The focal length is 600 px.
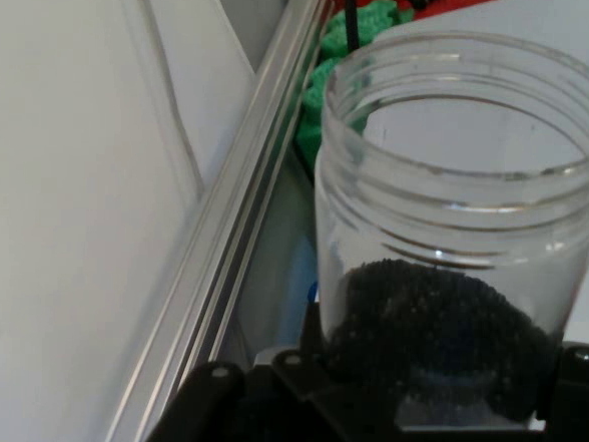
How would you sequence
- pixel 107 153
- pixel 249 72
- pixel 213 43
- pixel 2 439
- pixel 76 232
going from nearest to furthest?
1. pixel 2 439
2. pixel 76 232
3. pixel 107 153
4. pixel 213 43
5. pixel 249 72

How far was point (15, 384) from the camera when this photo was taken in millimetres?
497

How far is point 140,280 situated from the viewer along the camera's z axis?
64.7 centimetres

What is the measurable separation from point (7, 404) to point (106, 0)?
0.41 m

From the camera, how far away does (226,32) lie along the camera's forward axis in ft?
2.85

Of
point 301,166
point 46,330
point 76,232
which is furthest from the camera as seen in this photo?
point 301,166

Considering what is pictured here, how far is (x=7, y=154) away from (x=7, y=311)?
0.426 feet

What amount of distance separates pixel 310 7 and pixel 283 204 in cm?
32.9

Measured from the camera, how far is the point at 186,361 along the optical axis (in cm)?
55.7

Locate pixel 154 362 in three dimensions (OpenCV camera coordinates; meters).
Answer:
(-0.129, 0.131, 0.562)

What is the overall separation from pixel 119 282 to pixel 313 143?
14.95 inches

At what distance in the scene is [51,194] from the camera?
55.3 centimetres

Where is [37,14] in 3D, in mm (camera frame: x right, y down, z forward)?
(-232, -187, 556)

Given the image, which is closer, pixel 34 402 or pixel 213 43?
pixel 34 402

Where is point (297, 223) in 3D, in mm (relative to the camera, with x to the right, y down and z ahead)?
(4, 3, 1026)

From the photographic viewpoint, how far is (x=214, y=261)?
2.063 feet

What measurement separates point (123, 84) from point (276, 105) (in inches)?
8.99

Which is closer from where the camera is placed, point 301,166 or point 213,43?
point 213,43

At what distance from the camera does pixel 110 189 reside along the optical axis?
0.62 metres

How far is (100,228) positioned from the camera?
604 millimetres

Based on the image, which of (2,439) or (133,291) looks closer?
(2,439)

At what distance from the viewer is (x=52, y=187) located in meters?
0.56

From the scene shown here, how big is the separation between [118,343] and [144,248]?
0.354 ft
